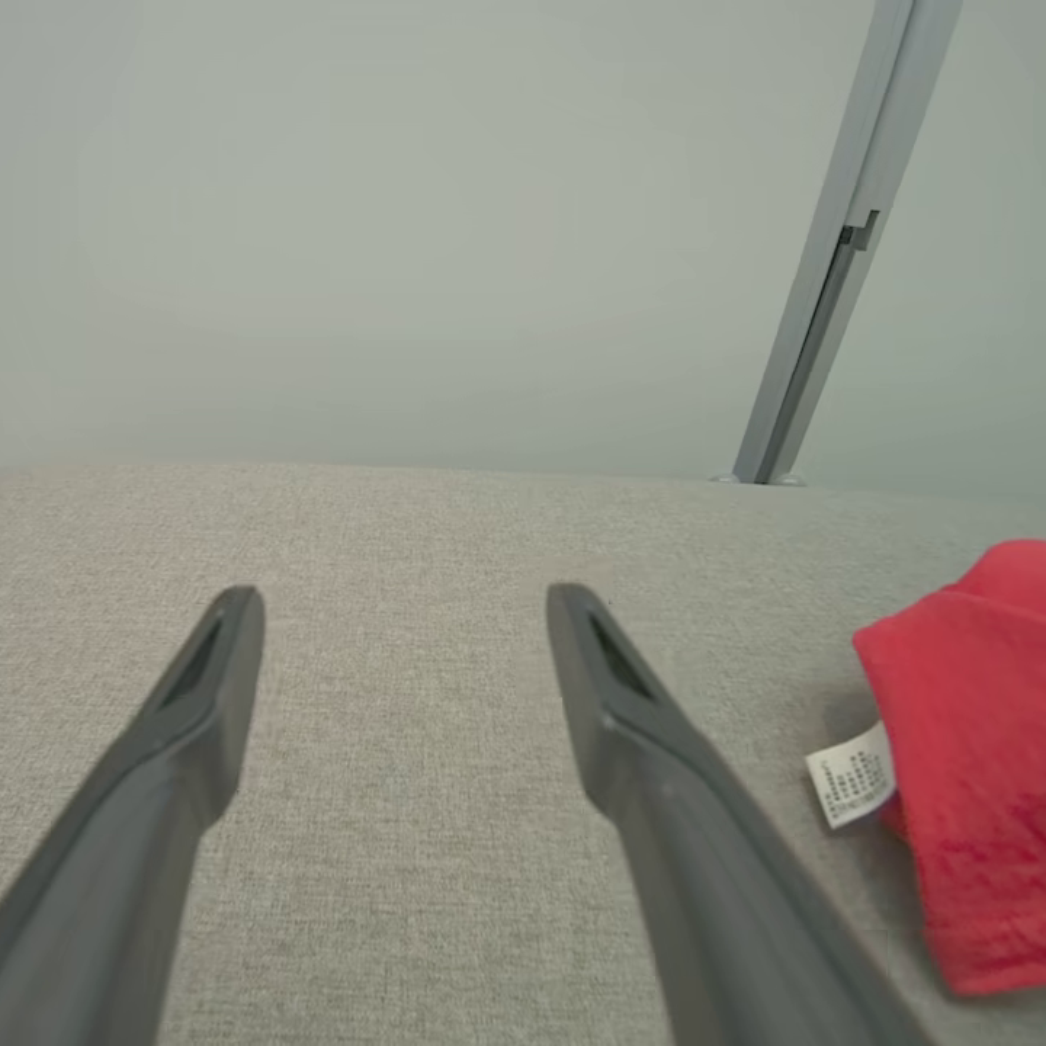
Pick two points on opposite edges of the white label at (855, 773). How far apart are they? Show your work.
Physical span ≈ 2.5 cm
Opposite edges: (840, 744), (874, 811)
Apparent span = √((874 − 840)² + (811 − 744)²) = 75 px
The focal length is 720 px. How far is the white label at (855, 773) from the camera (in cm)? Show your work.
Depth = focal length × physical span / apparent span = 720 × 2.5 / 75 = 24.0 cm
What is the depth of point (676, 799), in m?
0.069
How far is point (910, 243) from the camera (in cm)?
63.3
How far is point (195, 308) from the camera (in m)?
0.670
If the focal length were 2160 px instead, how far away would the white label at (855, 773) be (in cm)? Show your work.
Depth = focal length × physical span / apparent span = 2160 × 2.5 / 75 = 72.0 cm
